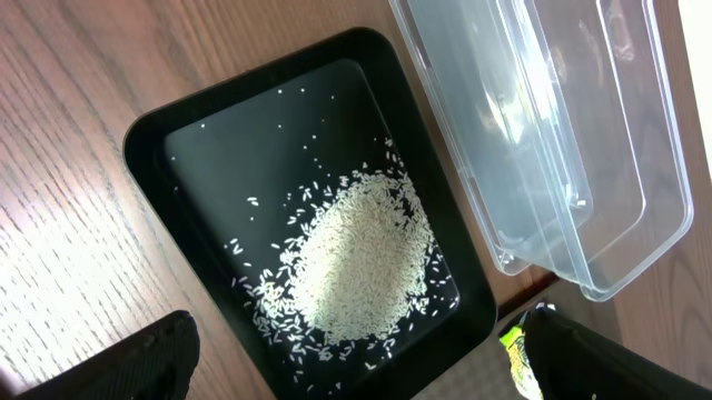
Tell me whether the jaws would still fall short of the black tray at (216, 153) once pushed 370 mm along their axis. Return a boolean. false
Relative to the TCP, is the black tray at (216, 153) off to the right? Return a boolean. false
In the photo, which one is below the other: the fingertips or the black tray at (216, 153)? the fingertips
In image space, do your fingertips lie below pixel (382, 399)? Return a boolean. false
